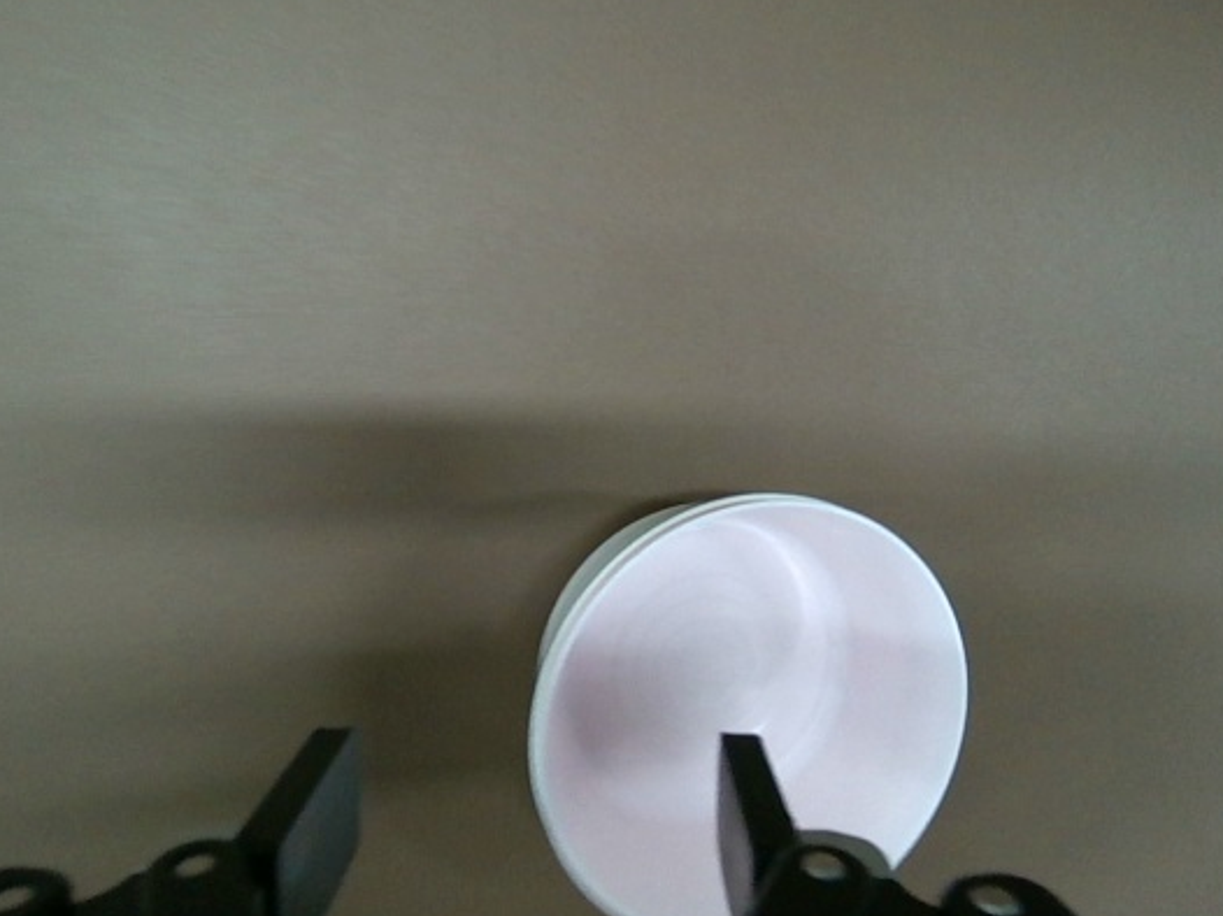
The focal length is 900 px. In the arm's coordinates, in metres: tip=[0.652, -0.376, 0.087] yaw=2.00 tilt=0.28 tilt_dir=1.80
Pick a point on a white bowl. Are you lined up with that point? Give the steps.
White bowl: pixel (566, 614)
Spot straight below the gripper: (464, 603)
Gap right in the picture ≈ 0.021 m
Gap up in the picture ≈ 0.005 m
Picture right, in the arm's axes = (cos(yaw), sin(yaw)) = (cos(2.00), sin(2.00)) = (-0.416, 0.909)
Picture up, in the arm's axes = (-sin(yaw), cos(yaw)) = (-0.909, -0.416)
Move = gap right × picture right + gap up × picture up = 0.021 × (-0.416, 0.909) + 0.005 × (-0.909, -0.416) = (-0.013, 0.017) m
Goal = tip + move = (0.652, -0.376) + (-0.013, 0.017) = (0.639, -0.359) m
Distance to move = √((-0.013)² + 0.017²) = 0.021 m
Lined up (within 0.02 m)? 0.021 ≥ 0.02, so no
